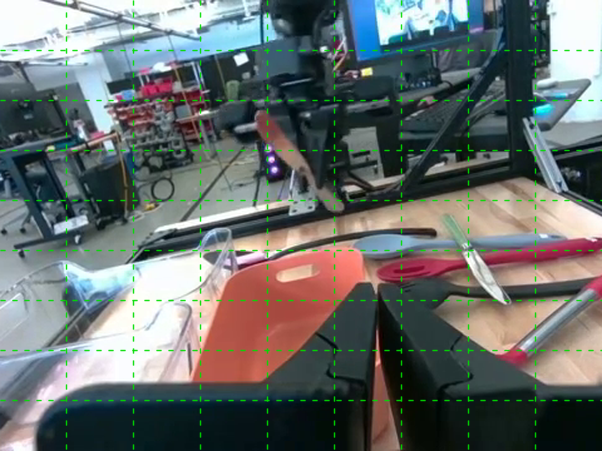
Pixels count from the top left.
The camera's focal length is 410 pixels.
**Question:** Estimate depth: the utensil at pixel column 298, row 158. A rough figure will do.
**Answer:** 16 inches

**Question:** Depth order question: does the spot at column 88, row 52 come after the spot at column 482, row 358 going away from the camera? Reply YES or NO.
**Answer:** YES

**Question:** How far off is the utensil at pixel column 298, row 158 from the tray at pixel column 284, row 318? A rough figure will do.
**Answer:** 7 inches

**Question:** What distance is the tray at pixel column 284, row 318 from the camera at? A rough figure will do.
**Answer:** 17 inches

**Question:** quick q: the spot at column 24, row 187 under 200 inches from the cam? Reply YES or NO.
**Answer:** YES

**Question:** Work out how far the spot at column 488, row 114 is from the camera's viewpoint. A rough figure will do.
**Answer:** 31 inches

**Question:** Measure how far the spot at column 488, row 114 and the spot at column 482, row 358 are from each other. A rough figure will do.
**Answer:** 34 inches

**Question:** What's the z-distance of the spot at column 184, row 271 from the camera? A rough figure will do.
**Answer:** 21 inches

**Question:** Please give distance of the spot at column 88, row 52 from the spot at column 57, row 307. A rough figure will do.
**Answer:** 174 inches

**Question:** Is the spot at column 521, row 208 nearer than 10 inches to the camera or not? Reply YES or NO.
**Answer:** NO

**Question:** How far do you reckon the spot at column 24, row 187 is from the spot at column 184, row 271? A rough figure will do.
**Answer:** 143 inches

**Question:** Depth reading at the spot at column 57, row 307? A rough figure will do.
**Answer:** 21 inches

